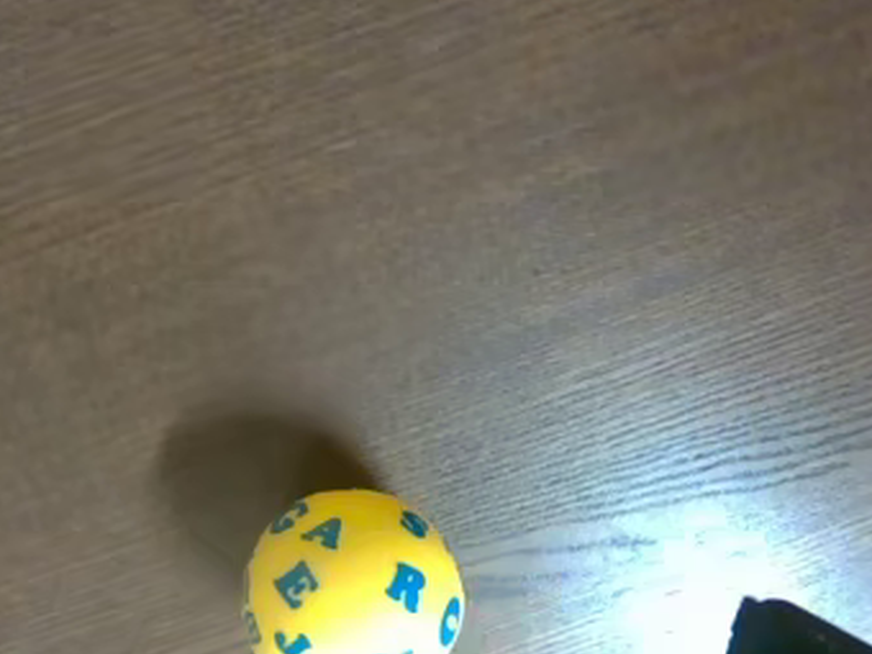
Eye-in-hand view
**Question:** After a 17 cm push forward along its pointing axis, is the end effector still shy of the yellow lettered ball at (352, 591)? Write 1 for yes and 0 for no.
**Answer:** 0

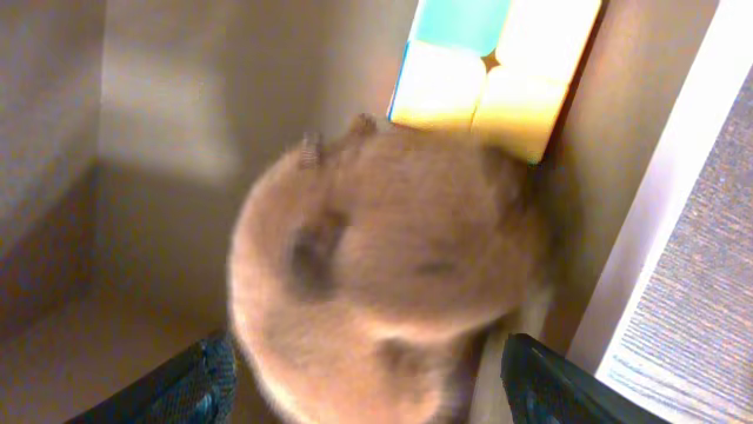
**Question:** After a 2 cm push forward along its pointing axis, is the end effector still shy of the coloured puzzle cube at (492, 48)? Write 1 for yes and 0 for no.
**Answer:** 1

